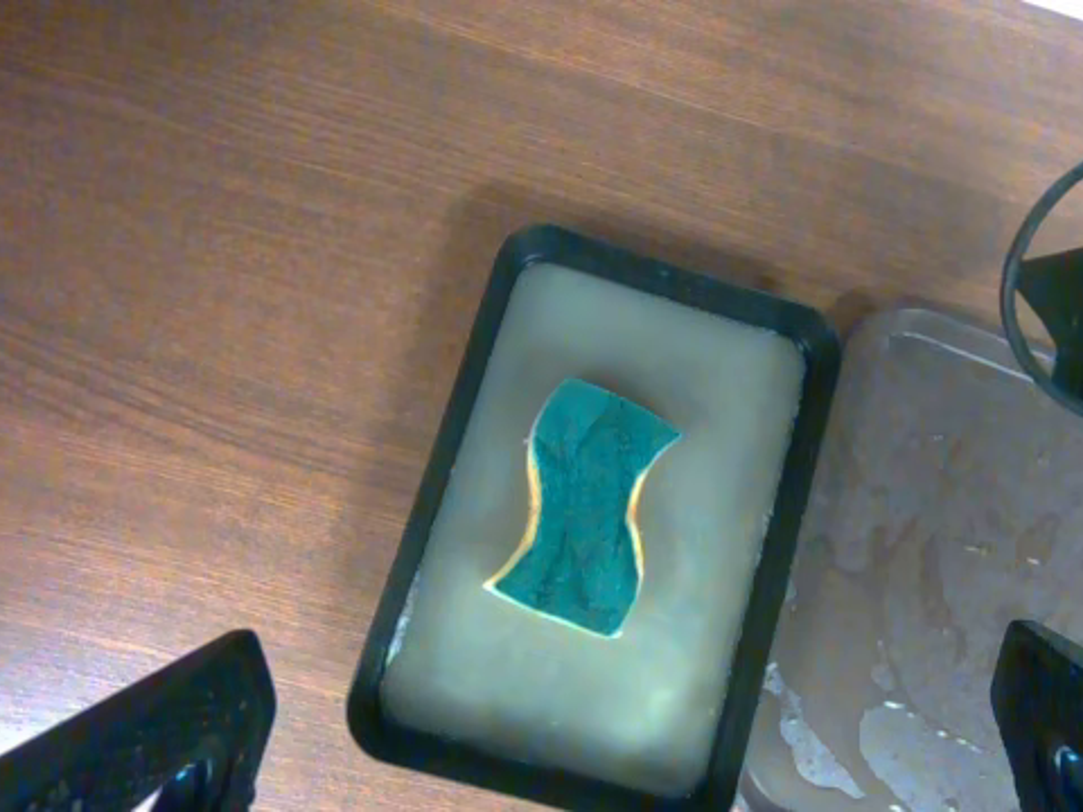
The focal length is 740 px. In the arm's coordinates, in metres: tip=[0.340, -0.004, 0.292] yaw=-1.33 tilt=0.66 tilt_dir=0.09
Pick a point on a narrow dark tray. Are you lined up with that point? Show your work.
Narrow dark tray: at (438, 488)
Going straight down, the gripper lands at: (572, 581)
Error right in the picture ≈ -0.069 m
Error up in the picture ≈ 0.045 m
Picture right, in the arm's axes = (cos(yaw), sin(yaw)) = (cos(-1.33), sin(-1.33)) = (0.238, -0.971)
Picture up, in the arm's axes = (-sin(yaw), cos(yaw)) = (0.971, 0.238)
Move = error right × picture right + error up × picture up = -0.069 × (0.238, -0.971) + 0.045 × (0.971, 0.238) = (0.027, 0.078) m
Goal = tip + move = (0.340, -0.004) + (0.027, 0.078) = (0.367, 0.074) m
Distance to move = √(0.027² + 0.078²) = 0.083 m
Lined up (within 0.02 m)? 0.083 ≥ 0.02, so no
